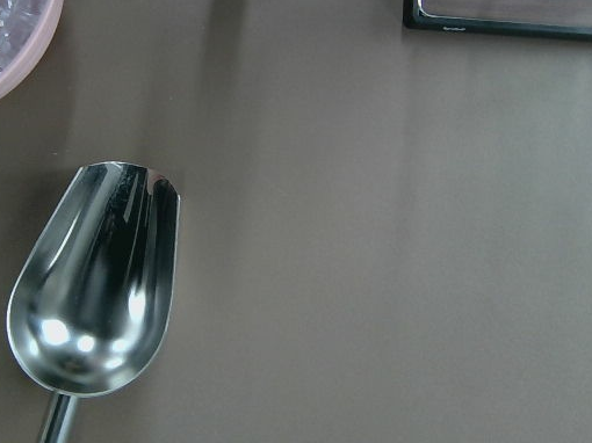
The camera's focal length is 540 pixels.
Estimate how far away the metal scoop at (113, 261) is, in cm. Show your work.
Physical size ≈ 14.8 cm
Edges: (50, 389), (157, 174)
Apparent size = √((157 - 50)² + (389 - 174)²) = 240 px
Distance = focal length · physical size / apparent size = 540 · 14.8 / 240 = 33.3 cm
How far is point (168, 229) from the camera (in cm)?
36.0
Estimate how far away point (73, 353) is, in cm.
33.8
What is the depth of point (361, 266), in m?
0.375
